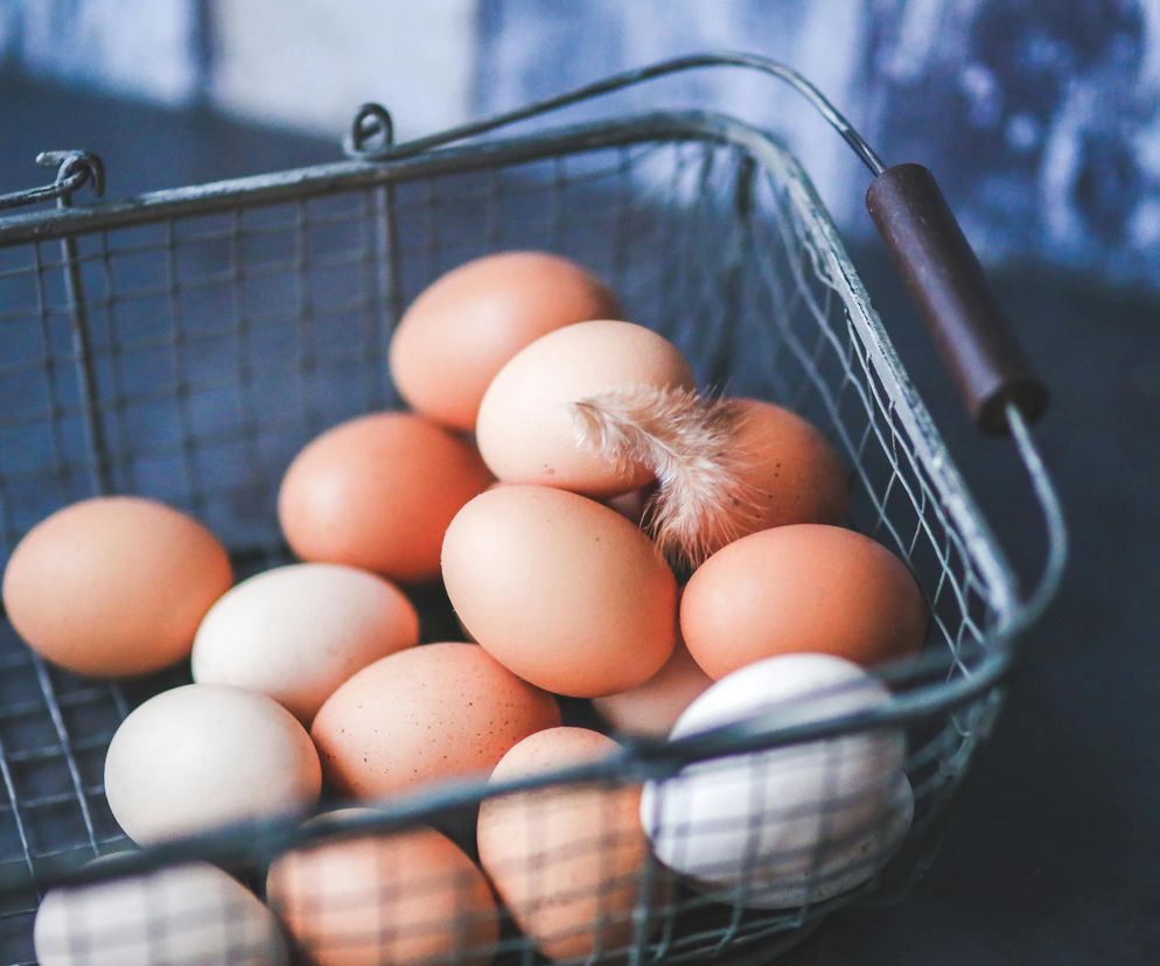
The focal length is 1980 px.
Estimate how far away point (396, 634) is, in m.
0.515
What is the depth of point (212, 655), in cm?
50.6
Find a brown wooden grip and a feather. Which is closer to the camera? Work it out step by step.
Brown wooden grip: at (955, 298), depth ~ 43.1 cm
Feather: at (675, 461), depth ~ 48.2 cm
Compare the depths: 43.1 < 48.2
Closer: brown wooden grip
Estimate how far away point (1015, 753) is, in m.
0.550
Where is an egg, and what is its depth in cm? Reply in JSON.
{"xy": [783, 790], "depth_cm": 41.8}
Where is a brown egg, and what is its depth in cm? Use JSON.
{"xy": [425, 720], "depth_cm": 47.0}
